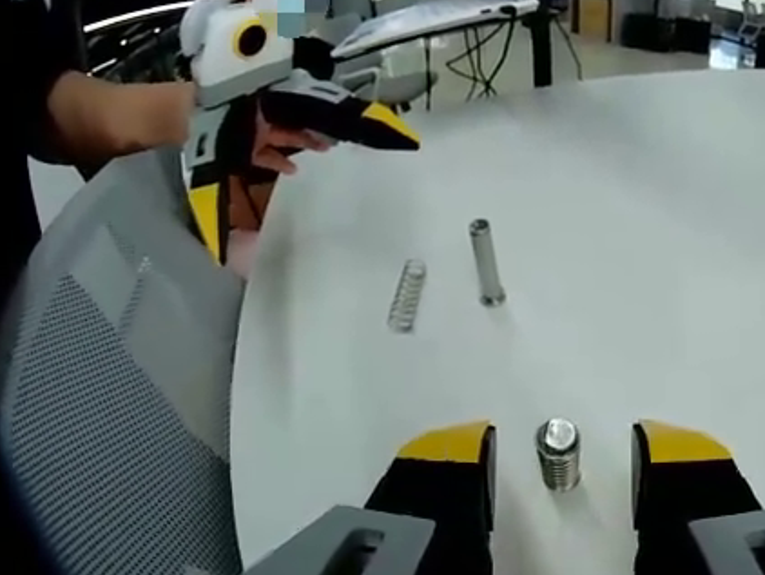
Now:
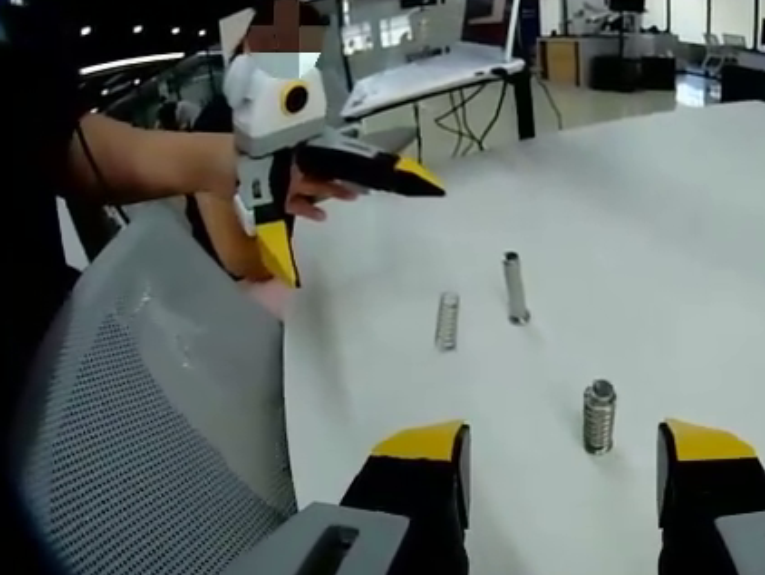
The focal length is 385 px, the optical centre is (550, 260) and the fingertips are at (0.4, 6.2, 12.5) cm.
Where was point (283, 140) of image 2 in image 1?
[240, 87]
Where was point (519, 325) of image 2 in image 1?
[491, 307]
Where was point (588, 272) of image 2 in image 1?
[583, 245]
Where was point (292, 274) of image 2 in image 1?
[216, 243]
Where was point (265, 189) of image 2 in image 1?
[210, 145]
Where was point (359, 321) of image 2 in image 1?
[316, 286]
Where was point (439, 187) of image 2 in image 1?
[413, 140]
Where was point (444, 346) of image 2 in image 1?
[399, 326]
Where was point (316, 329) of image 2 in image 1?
[273, 290]
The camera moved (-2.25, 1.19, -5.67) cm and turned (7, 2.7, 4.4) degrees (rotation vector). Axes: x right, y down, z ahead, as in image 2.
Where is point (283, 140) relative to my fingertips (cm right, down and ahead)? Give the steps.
In image 1: (240, 87)
Lens distortion: too large to triangulate
Depth ~ 21.6 cm
Right of the camera ~ -19.0 cm
Down from the camera ~ -8.5 cm
From the fingertips = (right, down, depth) - fingertips = (-19.0, -8.5, 21.6) - (0.4, 6.2, 12.5) = (-19.4, -14.7, 9.1) cm
Would the fingertips close on that exact spot? no
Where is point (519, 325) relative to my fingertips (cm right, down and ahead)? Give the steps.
In image 1: (491, 307)
Lens distortion: small
With the camera's turn undone = (491, 307) rotated by (-7, -2.7, -4.4) degrees = (476, 362)
Parallax in x = 476 - 519 = -43 px
Pixels from centre = 476 - 550 = -74 px
Depth = (focal length * move right - pixels from centre * move ahead) / parallax = (385 * (-2.25) - (-74) * (-5.67)) / (-43) = (-866.25 - 419.58) / (-43) = -1285.83 / (-43) = 29.9 cm
Right of the camera = (x - centre x) * depth / focal length = (519 - 550) * 29.9 / 385 = -2.4 cm
Down from the camera = (y - centre y) * depth / focal length = (325 - 260) * 29.9 / 385 = 5.0 cm
From the fingertips = (right, down, depth) - fingertips = (-2.4, 5.0, 29.9) - (0.4, 6.2, 12.5) = (-2.8, -1.2, 17.4) cm
Would the fingertips close on that exact spot? no
